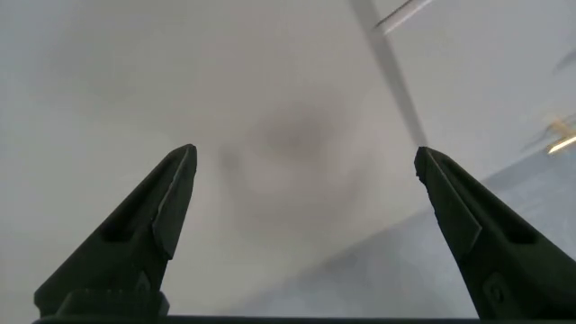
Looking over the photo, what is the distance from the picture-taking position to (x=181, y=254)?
23.8 centimetres
